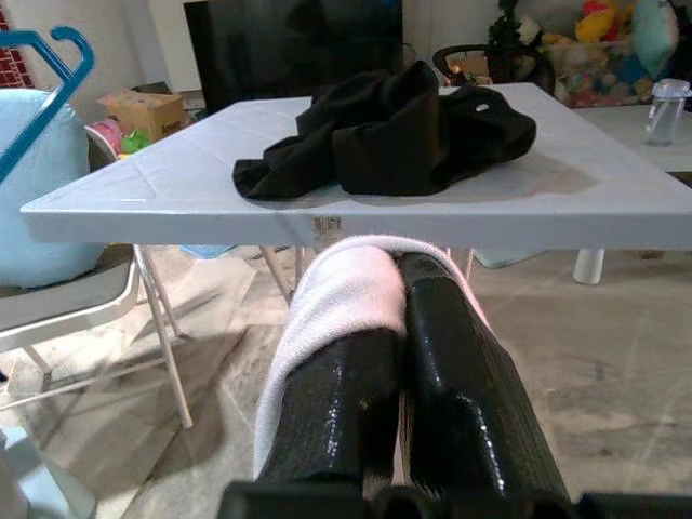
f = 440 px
- farther object (the point at column 170, row 168 | the white cloth at column 336, row 304): point at column 170, row 168
- farther object (the point at column 273, row 375 | the point at column 89, row 159): point at column 89, row 159
- farther object (the point at column 344, row 178 | the point at column 148, row 497): point at column 148, row 497
- farther object (the point at column 549, row 210 | the point at column 408, row 307): point at column 549, row 210
- 3D dist the point at column 344, row 178 to the white cloth at column 336, row 304 (inches): 16.1
- the point at column 549, row 210 to the point at column 408, row 307 straight line (inches): 15.9
